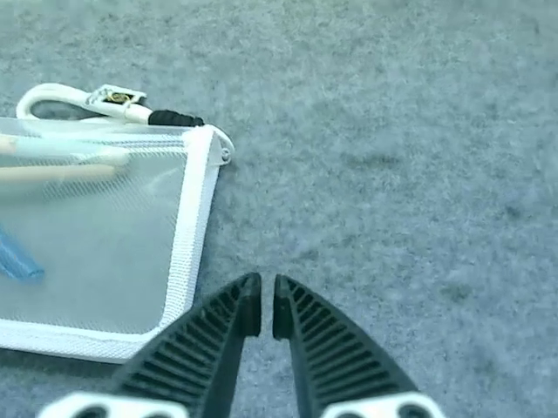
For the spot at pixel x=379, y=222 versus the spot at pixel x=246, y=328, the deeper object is the spot at pixel x=379, y=222.
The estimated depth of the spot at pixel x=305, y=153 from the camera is 236 millimeters.
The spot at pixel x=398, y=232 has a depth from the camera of 217 millimeters.
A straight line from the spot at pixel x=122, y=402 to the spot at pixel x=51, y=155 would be 213 millimeters long.
